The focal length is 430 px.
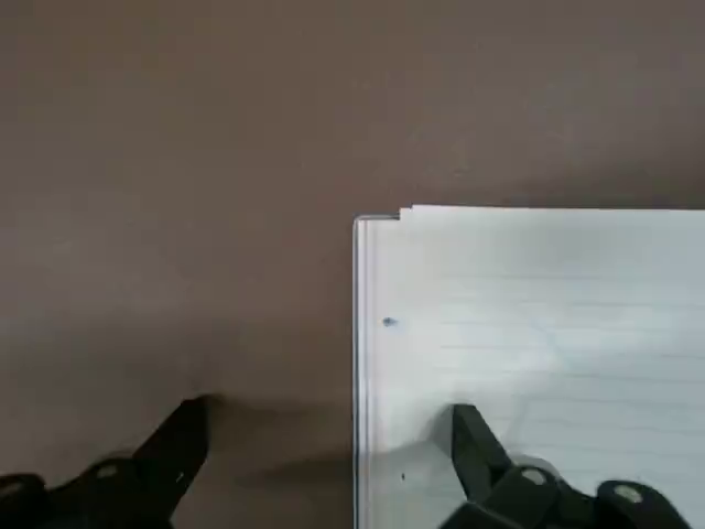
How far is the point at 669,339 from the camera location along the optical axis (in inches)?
5.55

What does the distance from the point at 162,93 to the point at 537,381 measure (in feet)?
0.529

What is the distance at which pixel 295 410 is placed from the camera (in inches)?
5.80

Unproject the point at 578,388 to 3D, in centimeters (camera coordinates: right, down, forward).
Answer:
(7.5, 3.9, 14.2)

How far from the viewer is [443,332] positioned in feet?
0.467

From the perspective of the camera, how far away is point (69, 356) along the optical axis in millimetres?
148

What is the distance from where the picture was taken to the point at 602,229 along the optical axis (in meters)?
0.141

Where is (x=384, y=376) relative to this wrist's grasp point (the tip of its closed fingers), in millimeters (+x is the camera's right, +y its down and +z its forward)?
(18, -15, -13)

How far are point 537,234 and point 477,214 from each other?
0.068ft

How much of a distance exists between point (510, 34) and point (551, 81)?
21 millimetres

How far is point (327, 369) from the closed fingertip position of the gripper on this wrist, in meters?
0.019

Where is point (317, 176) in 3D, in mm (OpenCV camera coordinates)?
(-13, -32, 147)

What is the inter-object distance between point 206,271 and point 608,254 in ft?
0.445

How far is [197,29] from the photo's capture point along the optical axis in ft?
0.483

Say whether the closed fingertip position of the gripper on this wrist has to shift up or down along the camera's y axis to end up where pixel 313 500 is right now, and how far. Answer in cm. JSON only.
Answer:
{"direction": "down", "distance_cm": 2.9}

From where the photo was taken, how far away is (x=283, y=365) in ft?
0.483

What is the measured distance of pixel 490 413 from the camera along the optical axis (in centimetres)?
14.2

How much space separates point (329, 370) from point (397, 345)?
0.082 feet

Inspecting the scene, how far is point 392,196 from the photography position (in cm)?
14.7

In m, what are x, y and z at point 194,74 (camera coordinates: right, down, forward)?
(-0.056, -0.068, 0.147)

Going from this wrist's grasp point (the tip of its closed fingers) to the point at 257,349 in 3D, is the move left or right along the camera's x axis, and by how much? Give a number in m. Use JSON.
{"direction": "left", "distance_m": 0.025}
